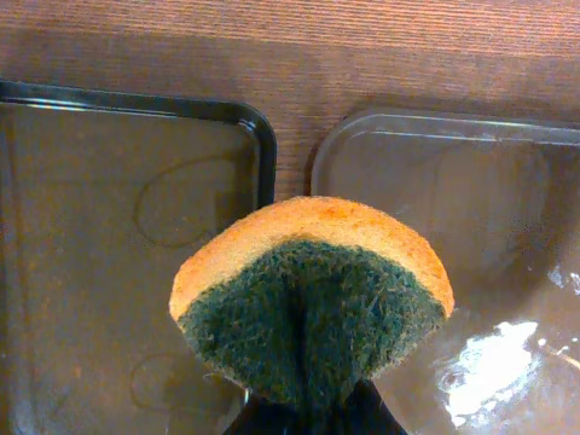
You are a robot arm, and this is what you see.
The spot at pixel <365, 62> — depth? (Unit: centimetres)
around 26 cm
distance camera the spot at pixel <562, 82>
(Unit: centimetres)
around 28 cm
Length of the straight line joining the spot at pixel <365, 62> and the spot at pixel <50, 92>? (Unit: centimetres)
around 19 cm
What is the distance between the camera and the spot at pixel <80, 243>? (Unit: centimetres)
around 26 cm
what is distance of the spot at pixel <295, 187> to the camera
(Unit: centimetres)
around 27 cm
Which is more close to camera, the spot at pixel <50, 92> or the spot at pixel <156, 244>?
the spot at pixel <50, 92>
Not the pixel distance, the real one: how far is the spot at pixel <156, 244> from the spot at pixel <80, 243>? (Unit: centimetres)
around 5 cm
Depth estimate for the spot at pixel <319, 106>, please. (Unit: centimetres)
around 27 cm
